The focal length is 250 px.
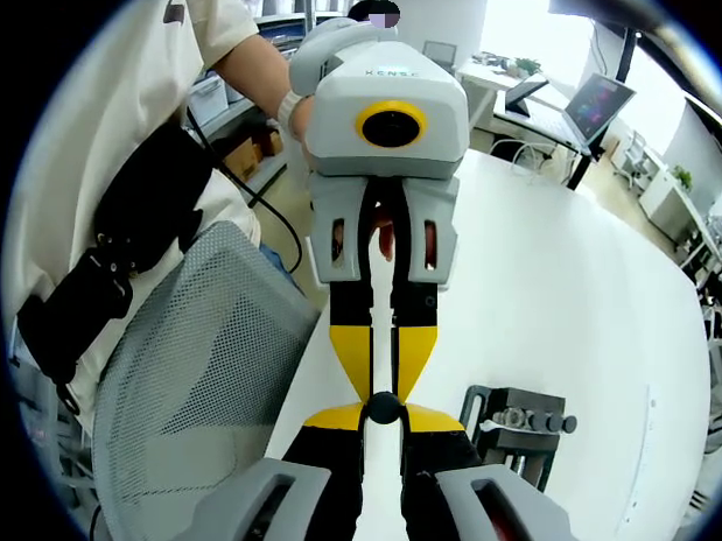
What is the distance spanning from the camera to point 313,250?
0.130 meters

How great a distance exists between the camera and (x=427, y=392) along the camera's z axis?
23.2 centimetres

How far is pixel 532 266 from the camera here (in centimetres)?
31.2

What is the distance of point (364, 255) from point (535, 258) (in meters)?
0.330

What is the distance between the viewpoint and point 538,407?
16.9cm

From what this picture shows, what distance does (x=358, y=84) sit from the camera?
2.86 inches

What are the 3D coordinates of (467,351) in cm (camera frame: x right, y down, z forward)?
(12.1, 9.2, 25.3)

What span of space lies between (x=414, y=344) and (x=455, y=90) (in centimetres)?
12.1

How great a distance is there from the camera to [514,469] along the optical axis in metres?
0.144

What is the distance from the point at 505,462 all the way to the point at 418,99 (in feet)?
0.959

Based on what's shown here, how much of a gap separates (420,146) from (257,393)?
302 millimetres

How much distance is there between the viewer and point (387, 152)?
102 millimetres

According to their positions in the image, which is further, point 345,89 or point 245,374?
point 245,374

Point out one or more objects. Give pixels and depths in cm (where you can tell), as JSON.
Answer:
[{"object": "grey mesh chair", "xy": [191, 377]}, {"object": "stopper", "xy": [381, 406], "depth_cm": 11.4}, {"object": "dark vise", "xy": [520, 443], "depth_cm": 15.3}]

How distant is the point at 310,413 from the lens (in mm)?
226

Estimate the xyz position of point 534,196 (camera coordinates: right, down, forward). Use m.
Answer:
(0.358, -0.163, 0.408)

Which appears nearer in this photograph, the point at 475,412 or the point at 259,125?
the point at 475,412

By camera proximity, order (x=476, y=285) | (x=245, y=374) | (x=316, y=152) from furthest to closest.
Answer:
1. (x=476, y=285)
2. (x=245, y=374)
3. (x=316, y=152)
